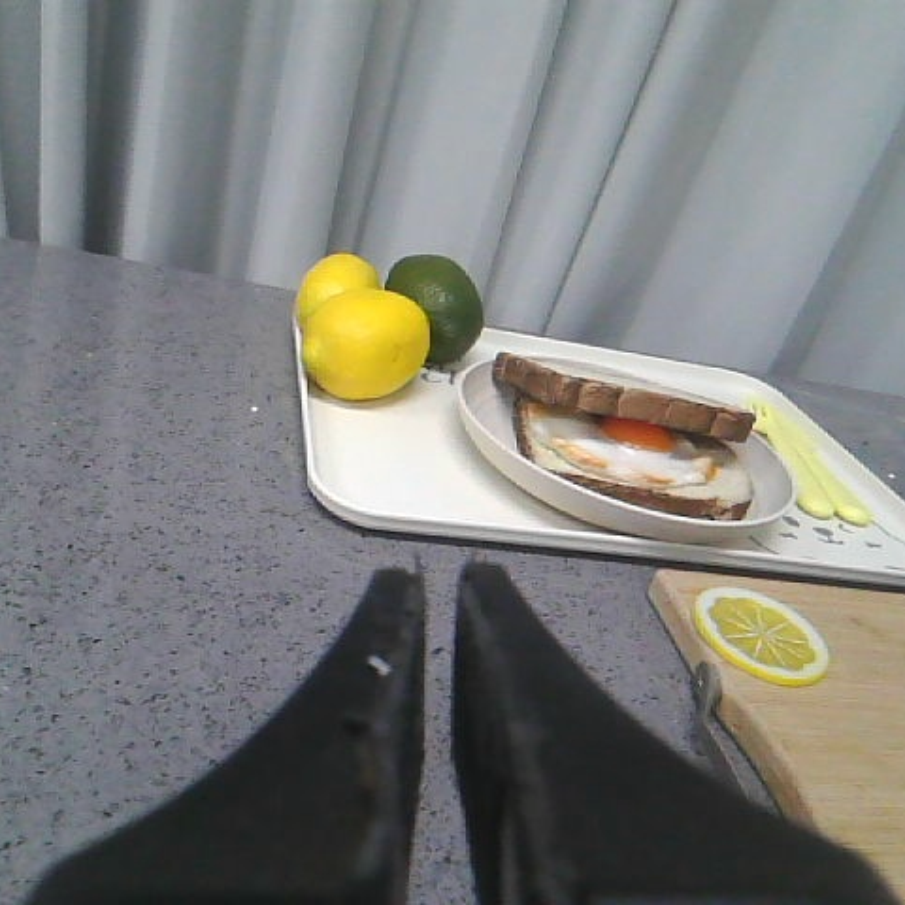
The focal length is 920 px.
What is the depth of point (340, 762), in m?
0.074
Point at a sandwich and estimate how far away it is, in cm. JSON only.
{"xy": [643, 444], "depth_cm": 52.2}
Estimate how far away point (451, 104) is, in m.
0.662
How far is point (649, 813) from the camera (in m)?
0.066
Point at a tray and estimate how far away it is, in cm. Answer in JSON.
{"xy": [394, 462], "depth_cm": 49.6}
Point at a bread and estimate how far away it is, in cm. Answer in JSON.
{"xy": [651, 404], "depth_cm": 51.0}
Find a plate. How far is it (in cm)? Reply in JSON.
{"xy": [496, 447], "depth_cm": 48.1}
